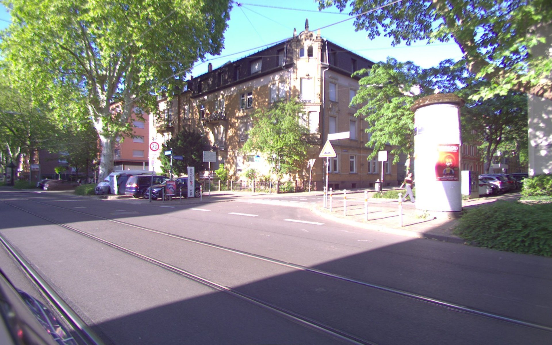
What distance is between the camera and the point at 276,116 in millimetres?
23976

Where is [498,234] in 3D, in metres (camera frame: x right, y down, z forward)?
(5.05, 1.36, 6.38)

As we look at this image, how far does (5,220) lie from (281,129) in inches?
703

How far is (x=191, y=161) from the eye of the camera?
33.6 metres

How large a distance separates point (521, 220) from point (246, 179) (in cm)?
2321

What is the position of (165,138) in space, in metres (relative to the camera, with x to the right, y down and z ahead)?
(-16.07, -4.89, 43.28)

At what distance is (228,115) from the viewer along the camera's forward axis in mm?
33733

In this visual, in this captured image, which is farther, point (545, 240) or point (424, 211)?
point (424, 211)

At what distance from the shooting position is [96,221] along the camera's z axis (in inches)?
402

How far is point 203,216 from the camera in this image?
11280 mm

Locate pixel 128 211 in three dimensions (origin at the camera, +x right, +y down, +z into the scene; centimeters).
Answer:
(-670, 183, 1344)

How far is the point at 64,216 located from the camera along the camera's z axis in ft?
37.9

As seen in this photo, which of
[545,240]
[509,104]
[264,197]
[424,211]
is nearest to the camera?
[545,240]

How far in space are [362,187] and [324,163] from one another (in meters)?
6.53

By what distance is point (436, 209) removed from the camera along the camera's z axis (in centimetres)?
956

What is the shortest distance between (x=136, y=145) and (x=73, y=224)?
5141 centimetres

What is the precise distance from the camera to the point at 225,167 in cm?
3399

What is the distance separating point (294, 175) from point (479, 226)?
20620 millimetres

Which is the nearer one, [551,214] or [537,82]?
[551,214]

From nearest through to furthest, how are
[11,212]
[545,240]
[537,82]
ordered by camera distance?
[545,240] < [537,82] < [11,212]

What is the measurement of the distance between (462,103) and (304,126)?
1719 centimetres

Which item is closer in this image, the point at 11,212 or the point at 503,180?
the point at 11,212

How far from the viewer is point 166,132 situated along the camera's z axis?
40.9m
